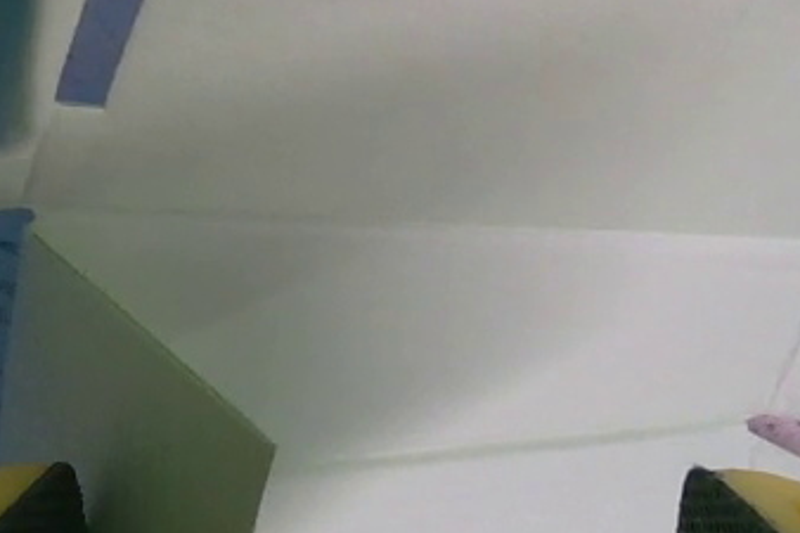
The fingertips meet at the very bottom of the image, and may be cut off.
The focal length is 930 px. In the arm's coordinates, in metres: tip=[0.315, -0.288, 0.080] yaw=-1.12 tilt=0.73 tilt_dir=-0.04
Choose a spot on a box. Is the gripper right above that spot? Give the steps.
Box: at (559, 84)
Going straight down, the gripper lands at: (259, 455)
Error right in the picture: about 0.029 m
Error up in the picture: about 0.050 m
Picture right, in the arm's axes = (cos(yaw), sin(yaw)) = (cos(-1.12), sin(-1.12)) = (0.436, -0.900)
Picture up, in the arm's axes = (-sin(yaw), cos(yaw)) = (0.900, 0.436)
Move = error right * picture right + error up * picture up = 0.029 * (0.436, -0.900) + 0.050 * (0.900, 0.436) = (0.058, -0.004) m
Goal = tip + move = (0.315, -0.288) + (0.058, -0.004) = (0.373, -0.292) m
Distance to move = sqrt(0.058^2 + (-0.004)^2) = 0.058 m
Lined up (within 0.02 m)? 0.058 >= 0.02, so no
